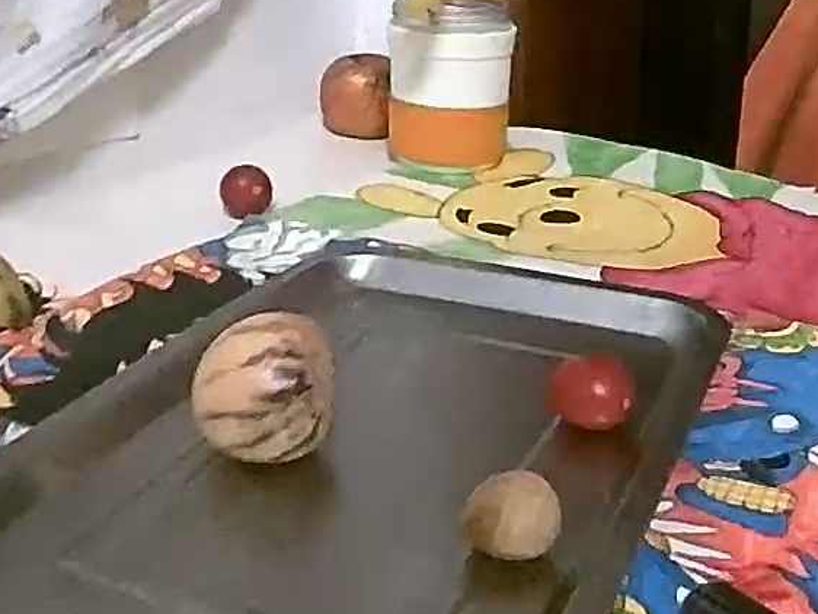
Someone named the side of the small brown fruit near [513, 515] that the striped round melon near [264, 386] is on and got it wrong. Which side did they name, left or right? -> right
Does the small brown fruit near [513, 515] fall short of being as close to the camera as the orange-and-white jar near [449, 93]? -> no
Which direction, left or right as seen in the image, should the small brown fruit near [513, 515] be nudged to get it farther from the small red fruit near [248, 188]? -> right
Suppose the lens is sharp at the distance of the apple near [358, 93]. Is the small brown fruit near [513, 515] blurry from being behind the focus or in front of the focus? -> in front of the focus
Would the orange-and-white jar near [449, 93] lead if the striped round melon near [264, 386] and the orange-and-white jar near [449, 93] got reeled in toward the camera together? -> no
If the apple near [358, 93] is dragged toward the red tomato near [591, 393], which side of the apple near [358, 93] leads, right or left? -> right
